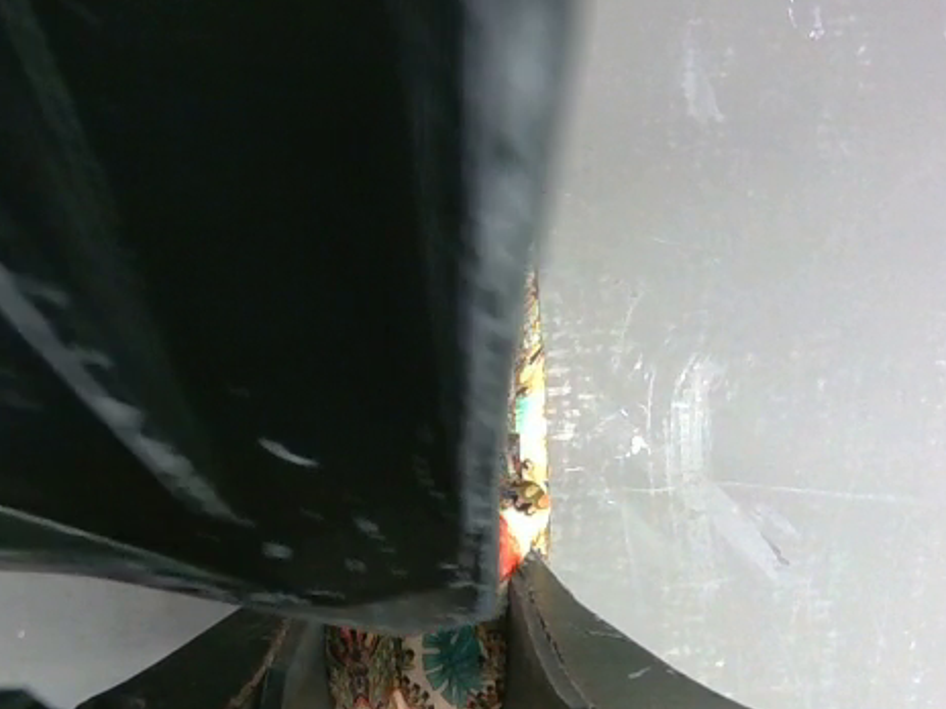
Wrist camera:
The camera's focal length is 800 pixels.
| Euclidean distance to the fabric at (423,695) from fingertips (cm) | 3.0 |
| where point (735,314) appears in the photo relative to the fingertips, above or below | above |
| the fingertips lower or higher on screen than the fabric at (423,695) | higher |
